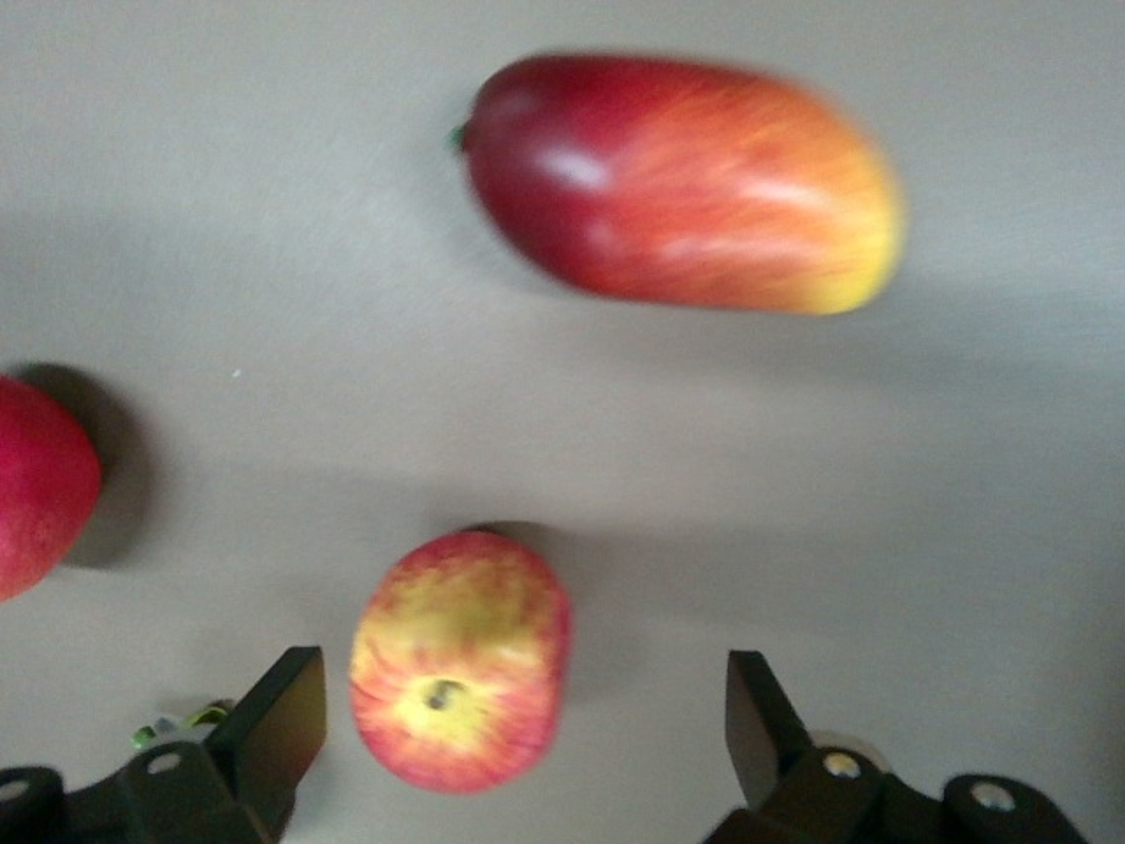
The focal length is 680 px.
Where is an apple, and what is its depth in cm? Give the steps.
Pixel: (461, 660)
Edges: (436, 791), (482, 531)
Span in the image = sqrt((482 - 436)**2 + (791 - 531)**2) = 264 px
Physical span ~ 7.9 cm
Depth = focal length * physical span / span in the image = 680 * 7.9 / 264 = 20.3 cm
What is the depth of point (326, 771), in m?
0.28
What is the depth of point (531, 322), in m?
0.23
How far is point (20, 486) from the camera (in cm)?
20.8
